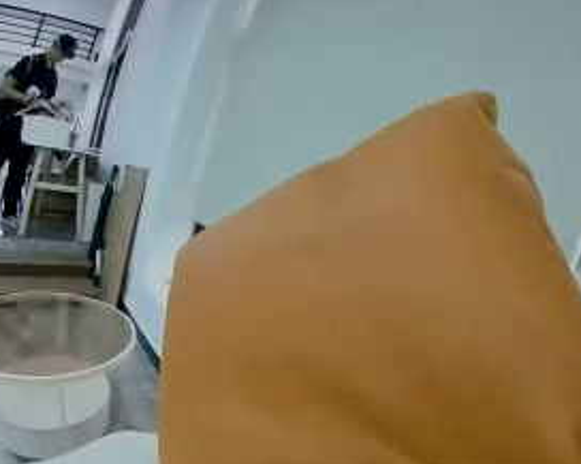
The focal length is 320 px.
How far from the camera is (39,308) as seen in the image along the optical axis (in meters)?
1.064

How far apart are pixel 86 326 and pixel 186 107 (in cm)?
122.5

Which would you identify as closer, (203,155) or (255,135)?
(255,135)

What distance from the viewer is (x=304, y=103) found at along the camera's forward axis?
4.267 feet

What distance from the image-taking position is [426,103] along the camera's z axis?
35.75 inches

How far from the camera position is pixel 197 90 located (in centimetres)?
177.6

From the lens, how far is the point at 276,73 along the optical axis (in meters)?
1.489

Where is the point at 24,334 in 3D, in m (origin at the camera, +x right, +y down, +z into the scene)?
(-0.990, 0.312, 0.969)

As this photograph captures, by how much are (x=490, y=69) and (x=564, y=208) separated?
42.8 centimetres

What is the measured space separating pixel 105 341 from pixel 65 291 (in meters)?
1.318

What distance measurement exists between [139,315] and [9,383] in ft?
3.831

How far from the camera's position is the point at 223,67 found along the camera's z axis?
1821 mm

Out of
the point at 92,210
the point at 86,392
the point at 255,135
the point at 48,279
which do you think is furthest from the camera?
the point at 92,210

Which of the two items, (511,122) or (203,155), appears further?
(203,155)

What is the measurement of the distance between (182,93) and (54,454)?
1.757 metres

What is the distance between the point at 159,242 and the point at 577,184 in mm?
1839

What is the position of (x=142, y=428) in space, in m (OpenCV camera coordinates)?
(-0.639, 0.778, 1.107)

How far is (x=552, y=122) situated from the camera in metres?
0.648

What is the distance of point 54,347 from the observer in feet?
3.423

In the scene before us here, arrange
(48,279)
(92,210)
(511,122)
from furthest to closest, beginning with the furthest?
(92,210)
(48,279)
(511,122)

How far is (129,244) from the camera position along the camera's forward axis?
2.031 meters

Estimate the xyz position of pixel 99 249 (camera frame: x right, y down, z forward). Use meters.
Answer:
(-1.557, 0.074, 2.484)

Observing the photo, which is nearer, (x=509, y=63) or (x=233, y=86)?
(x=509, y=63)
